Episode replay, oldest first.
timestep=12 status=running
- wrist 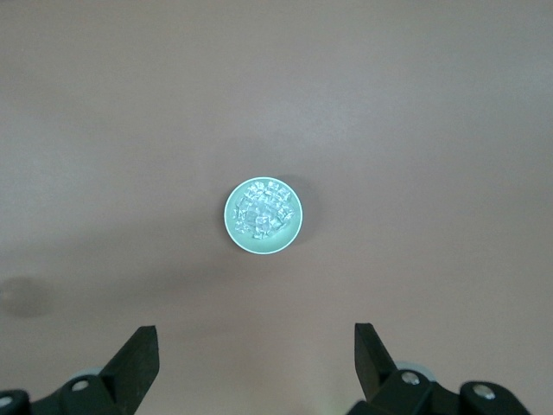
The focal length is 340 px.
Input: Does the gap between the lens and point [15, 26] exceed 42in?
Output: no
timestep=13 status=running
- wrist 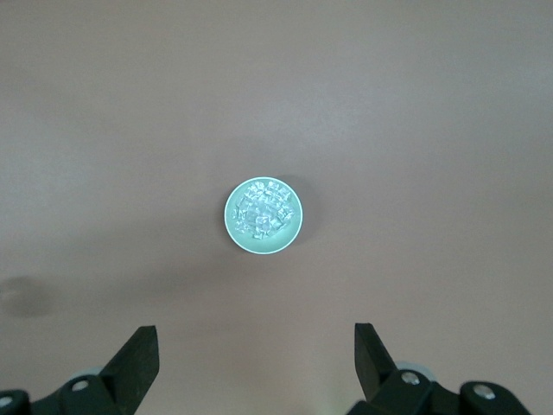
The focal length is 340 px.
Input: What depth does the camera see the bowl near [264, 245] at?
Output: Its depth is about 23.7in.
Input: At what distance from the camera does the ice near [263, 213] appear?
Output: About 23.6in.
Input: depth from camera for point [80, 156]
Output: Depth: 23.8in.
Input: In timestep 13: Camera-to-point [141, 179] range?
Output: It's 24.1in away.
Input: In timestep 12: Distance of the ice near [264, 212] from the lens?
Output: Somewhere near 23.6in.
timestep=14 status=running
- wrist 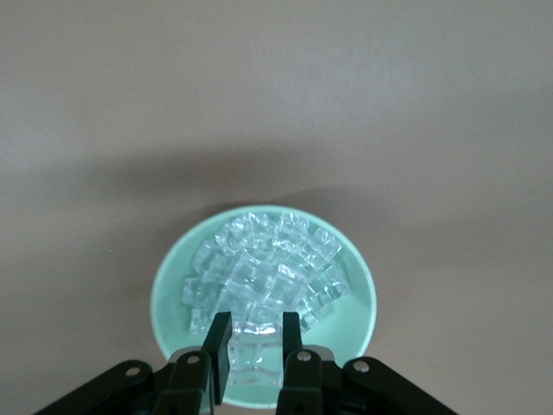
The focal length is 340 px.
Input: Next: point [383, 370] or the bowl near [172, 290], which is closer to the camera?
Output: Point [383, 370], it seems.
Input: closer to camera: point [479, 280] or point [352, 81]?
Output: Point [352, 81], by the look of it.
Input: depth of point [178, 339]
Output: I'd say 8.5in.
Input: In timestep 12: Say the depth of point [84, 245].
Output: I'd say 24.6in.
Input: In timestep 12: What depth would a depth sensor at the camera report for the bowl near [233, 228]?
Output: 23.3in, roughly.
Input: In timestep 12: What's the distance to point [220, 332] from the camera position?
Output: The camera is 25.9in from point [220, 332].
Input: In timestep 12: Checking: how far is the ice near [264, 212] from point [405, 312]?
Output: 13.8in
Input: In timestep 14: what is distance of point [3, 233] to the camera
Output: It's 9.5in away.
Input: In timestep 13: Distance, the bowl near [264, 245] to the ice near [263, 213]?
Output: I get 2.3in.
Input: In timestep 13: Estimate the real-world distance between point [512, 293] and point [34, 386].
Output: 38.4in or so.
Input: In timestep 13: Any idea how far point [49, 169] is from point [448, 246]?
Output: I get 30.1in.
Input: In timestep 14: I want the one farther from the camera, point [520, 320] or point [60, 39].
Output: Point [520, 320] is the more distant one.
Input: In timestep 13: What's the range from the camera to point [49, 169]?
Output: About 23.8in.
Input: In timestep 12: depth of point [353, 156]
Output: I'd estimate 24.4in.
